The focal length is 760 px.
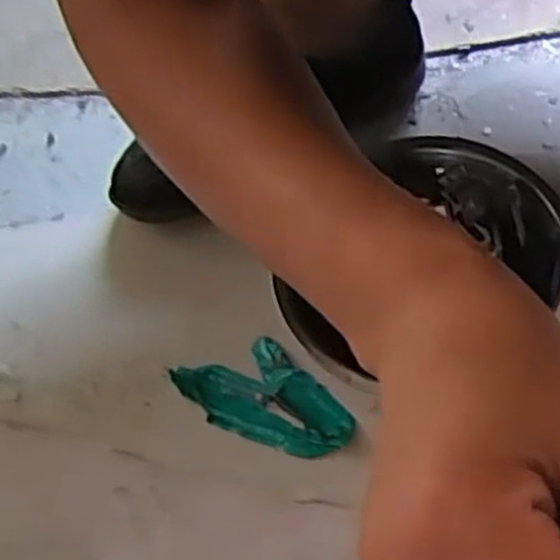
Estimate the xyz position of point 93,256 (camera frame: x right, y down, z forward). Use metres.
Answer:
(-0.126, -0.011, 0.584)

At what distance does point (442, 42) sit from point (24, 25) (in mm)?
340

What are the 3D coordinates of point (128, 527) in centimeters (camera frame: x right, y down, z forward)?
(-8.7, 14.4, 44.5)

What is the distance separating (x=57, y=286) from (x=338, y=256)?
38.0 centimetres

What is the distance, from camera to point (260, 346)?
512 mm

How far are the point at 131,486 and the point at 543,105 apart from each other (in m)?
0.41

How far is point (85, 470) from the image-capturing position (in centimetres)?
47.7

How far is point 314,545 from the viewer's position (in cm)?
41.0

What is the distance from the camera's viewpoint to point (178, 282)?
1.827ft

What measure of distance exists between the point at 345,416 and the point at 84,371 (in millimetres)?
176

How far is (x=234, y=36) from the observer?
11.97 inches

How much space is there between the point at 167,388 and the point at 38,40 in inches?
13.58

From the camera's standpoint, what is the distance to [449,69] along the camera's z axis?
0.63 meters

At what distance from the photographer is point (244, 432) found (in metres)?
0.48

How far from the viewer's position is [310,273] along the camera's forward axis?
248 millimetres

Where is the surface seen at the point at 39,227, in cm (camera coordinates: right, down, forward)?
(-16.8, -3.1, 61.2)

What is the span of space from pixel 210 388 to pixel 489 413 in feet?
1.14

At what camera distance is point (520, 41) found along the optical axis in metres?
0.63
